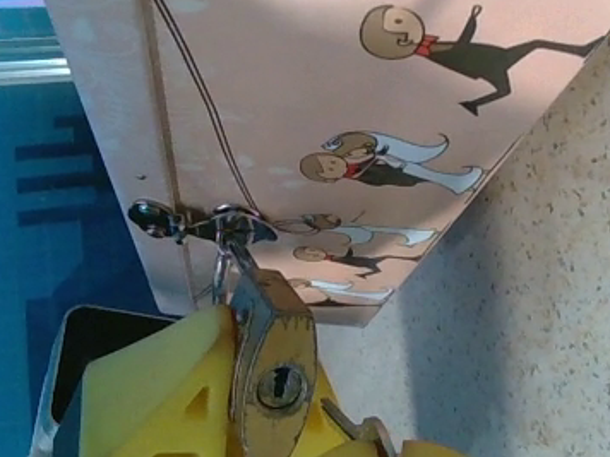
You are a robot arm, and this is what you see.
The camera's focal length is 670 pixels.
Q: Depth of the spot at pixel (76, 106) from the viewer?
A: 871 millimeters
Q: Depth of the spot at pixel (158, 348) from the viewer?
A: 138 millimeters
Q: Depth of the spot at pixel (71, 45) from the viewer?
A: 118 millimeters
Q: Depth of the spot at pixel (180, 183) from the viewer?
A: 160 millimeters
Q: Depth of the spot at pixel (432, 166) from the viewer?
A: 146 millimeters
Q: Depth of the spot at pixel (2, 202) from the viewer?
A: 811 millimeters
